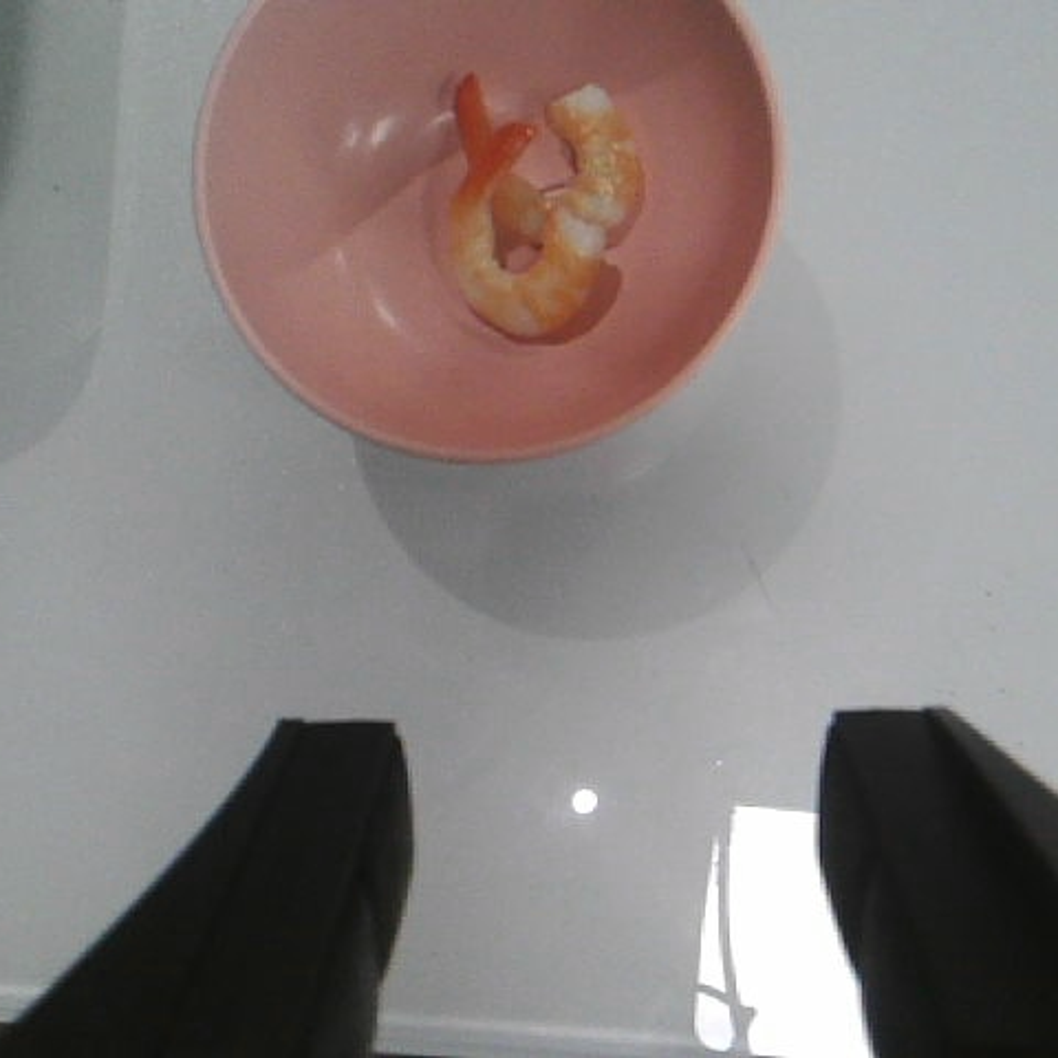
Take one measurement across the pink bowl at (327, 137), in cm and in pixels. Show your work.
Real span ≈ 13.0 cm
Edges: (199, 230), (772, 230)
Span in the image = 772 - 199 = 573 px
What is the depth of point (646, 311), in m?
0.286
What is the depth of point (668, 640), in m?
0.297
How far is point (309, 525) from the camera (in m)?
0.305
